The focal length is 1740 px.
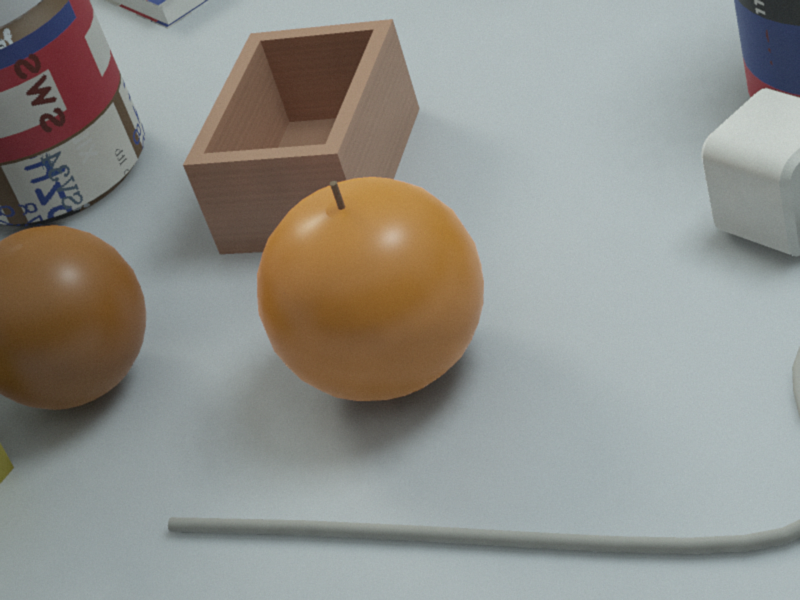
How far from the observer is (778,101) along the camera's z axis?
60.5cm

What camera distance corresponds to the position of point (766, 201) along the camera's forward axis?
59.1 centimetres

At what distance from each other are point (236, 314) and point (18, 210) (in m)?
0.129

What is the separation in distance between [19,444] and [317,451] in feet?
0.391

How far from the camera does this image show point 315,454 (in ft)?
1.942

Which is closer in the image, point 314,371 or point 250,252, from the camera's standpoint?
point 314,371

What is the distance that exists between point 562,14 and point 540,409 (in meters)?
0.248

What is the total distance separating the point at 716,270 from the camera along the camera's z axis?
61.1 cm

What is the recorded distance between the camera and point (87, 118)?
0.723 metres

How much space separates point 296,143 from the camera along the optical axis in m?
0.737

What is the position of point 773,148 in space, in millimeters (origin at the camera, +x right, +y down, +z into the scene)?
(126, -51, 586)

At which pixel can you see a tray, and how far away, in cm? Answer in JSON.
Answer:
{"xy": [299, 110], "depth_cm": 74.6}

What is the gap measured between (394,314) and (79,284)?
120 mm

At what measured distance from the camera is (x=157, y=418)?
62.8 cm

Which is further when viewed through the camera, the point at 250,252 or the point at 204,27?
the point at 204,27

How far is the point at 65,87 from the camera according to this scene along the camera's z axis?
2.330 feet

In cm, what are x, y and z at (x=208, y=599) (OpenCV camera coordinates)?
(-6.1, 9.5, 55.4)

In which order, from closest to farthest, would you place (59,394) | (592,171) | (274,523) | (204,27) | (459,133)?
(274,523) < (59,394) < (592,171) < (459,133) < (204,27)
